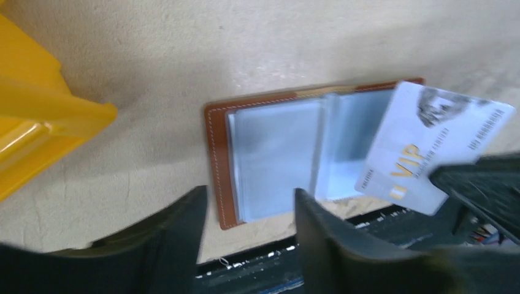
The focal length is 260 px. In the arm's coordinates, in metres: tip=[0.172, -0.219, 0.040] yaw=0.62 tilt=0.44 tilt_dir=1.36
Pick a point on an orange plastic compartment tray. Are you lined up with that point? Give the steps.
Orange plastic compartment tray: pixel (43, 116)
Going straight down, the gripper lands at: (236, 164)
Error right in the image ~ -0.070 m
Error up in the image ~ 0.065 m
Image right, in the arm's axes = (cos(yaw), sin(yaw)) = (cos(0.62), sin(0.62)) = (0.814, 0.581)
Image up, in the arm's axes = (-sin(yaw), cos(yaw)) = (-0.581, 0.814)
Move = error right * image right + error up * image up = -0.070 * (0.814, 0.581) + 0.065 * (-0.581, 0.814) = (-0.095, 0.012) m
Target = tip + move = (0.172, -0.219) + (-0.095, 0.012) = (0.077, -0.207) m
Length of the move = sqrt((-0.095)**2 + 0.012**2) = 0.096 m
Lined up (within 0.02 m)? 0.096 >= 0.02, so no
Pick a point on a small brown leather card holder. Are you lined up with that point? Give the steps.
Small brown leather card holder: pixel (276, 159)
Going straight down, the gripper lands at: (236, 164)
Error right in the image ~ 0.027 m
Error up in the image ~ -0.001 m
Image right, in the arm's axes = (cos(yaw), sin(yaw)) = (cos(0.62), sin(0.62)) = (0.814, 0.581)
Image up, in the arm's axes = (-sin(yaw), cos(yaw)) = (-0.581, 0.814)
Move = error right * image right + error up * image up = 0.027 * (0.814, 0.581) + (-0.001) * (-0.581, 0.814) = (0.023, 0.015) m
Target = tip + move = (0.172, -0.219) + (0.023, 0.015) = (0.195, -0.204) m
Length of the move = sqrt(0.023**2 + 0.015**2) = 0.027 m
Lined up (within 0.02 m)? 0.027 >= 0.02, so no
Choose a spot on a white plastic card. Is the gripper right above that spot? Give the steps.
White plastic card: pixel (428, 143)
Going straight down, the gripper lands at: (236, 164)
Error right in the image ~ 0.104 m
Error up in the image ~ 0.023 m
Image right, in the arm's axes = (cos(yaw), sin(yaw)) = (cos(0.62), sin(0.62)) = (0.814, 0.581)
Image up, in the arm's axes = (-sin(yaw), cos(yaw)) = (-0.581, 0.814)
Move = error right * image right + error up * image up = 0.104 * (0.814, 0.581) + 0.023 * (-0.581, 0.814) = (0.071, 0.079) m
Target = tip + move = (0.172, -0.219) + (0.071, 0.079) = (0.243, -0.140) m
Length of the move = sqrt(0.071**2 + 0.079**2) = 0.106 m
Lined up (within 0.02 m)? 0.106 >= 0.02, so no
